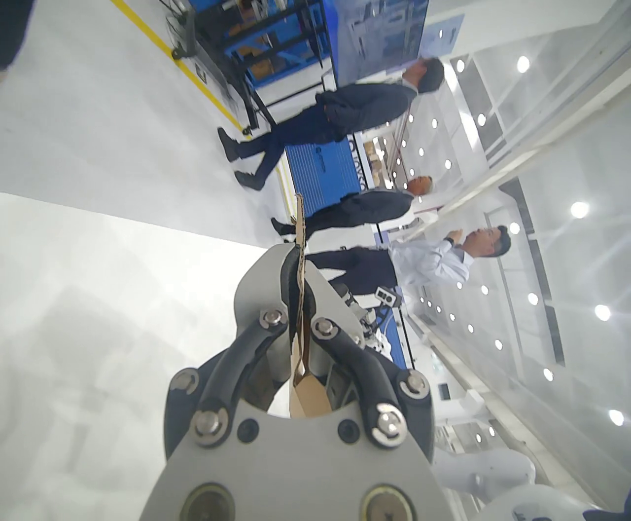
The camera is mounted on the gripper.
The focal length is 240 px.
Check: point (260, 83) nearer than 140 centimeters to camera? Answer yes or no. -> No.
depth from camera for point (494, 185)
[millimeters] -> About 4259 millimeters.
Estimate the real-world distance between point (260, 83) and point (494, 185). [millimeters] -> About 4454 millimeters.
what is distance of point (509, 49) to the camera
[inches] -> About 111.9 inches.
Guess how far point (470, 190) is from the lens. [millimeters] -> About 4367 millimeters.
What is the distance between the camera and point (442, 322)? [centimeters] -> About 636.9 centimeters.
